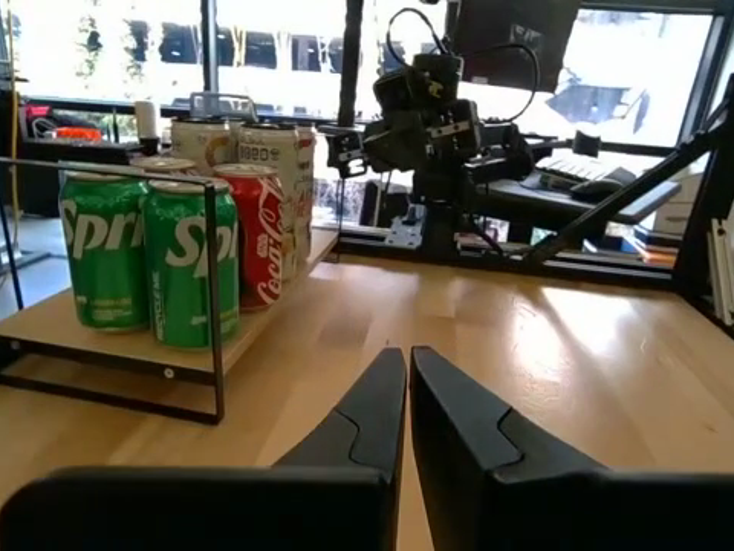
the spot at (379, 280) z distance from camera = 67 cm.
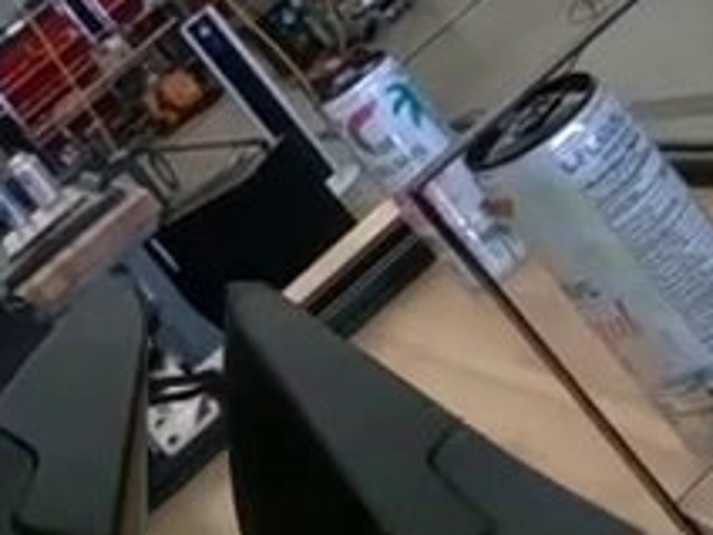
the spot at (344, 274) z distance from camera = 88 cm.
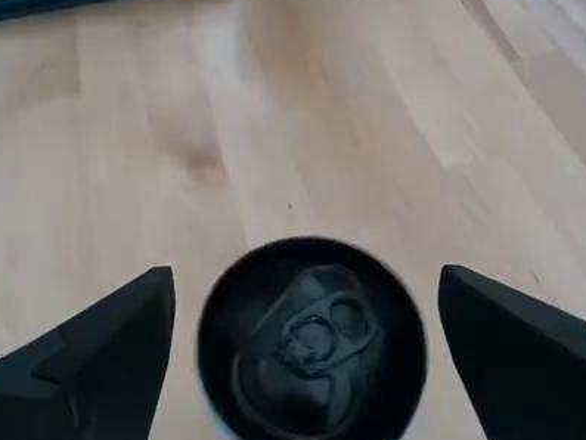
the spot at (157, 322) z distance from camera = 9 cm.
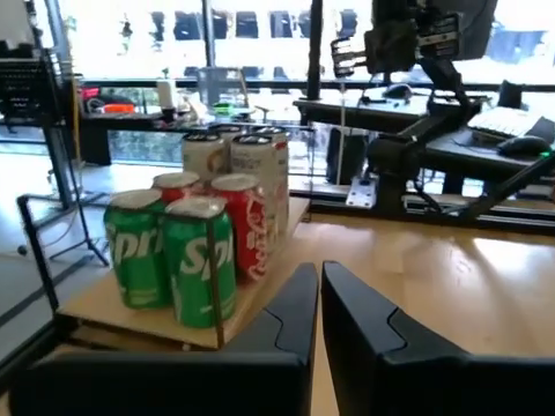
the spot at (505, 284) z distance from camera = 52 cm.
